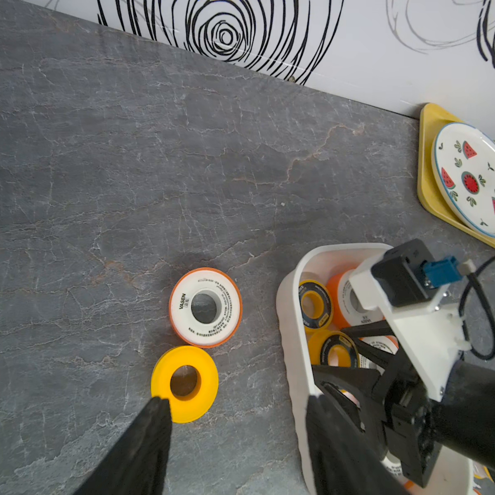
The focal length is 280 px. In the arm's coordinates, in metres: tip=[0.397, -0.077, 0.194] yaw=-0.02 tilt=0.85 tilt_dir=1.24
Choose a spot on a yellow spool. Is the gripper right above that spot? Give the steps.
Yellow spool: pixel (185, 383)
Going straight down, the gripper lands at: (176, 374)
Offset right in the picture ≈ 0.011 m
Offset up in the picture ≈ -0.010 m
Picture right, in the arm's axes = (cos(yaw), sin(yaw)) = (cos(-0.02), sin(-0.02)) = (1.000, -0.020)
Picture up, in the arm's axes = (-sin(yaw), cos(yaw)) = (0.020, 1.000)
Move = offset right × picture right + offset up × picture up = 0.011 × (1.000, -0.020) + (-0.010) × (0.020, 1.000) = (0.011, -0.010) m
New position = tip + move = (0.397, -0.077) + (0.011, -0.010) = (0.408, -0.087) m
Distance to move = √(0.011² + (-0.010)²) = 0.015 m
Lined up (within 0.02 m)? 0.015 < 0.02, so yes
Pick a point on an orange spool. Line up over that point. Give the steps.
Orange spool: pixel (205, 305)
Going straight down, the gripper lands at: (176, 374)
Offset right in the picture ≈ 0.029 m
Offset up in the picture ≈ 0.059 m
Picture right, in the arm's axes = (cos(yaw), sin(yaw)) = (cos(-0.02), sin(-0.02)) = (1.000, -0.020)
Picture up, in the arm's axes = (-sin(yaw), cos(yaw)) = (0.020, 1.000)
Move = offset right × picture right + offset up × picture up = 0.029 × (1.000, -0.020) + 0.059 × (0.020, 1.000) = (0.030, 0.058) m
New position = tip + move = (0.397, -0.077) + (0.030, 0.058) = (0.427, -0.019) m
Distance to move = √(0.030² + 0.058²) = 0.065 m
Lined up to begin with (within 0.02 m)? 0.065 ≥ 0.02, so no
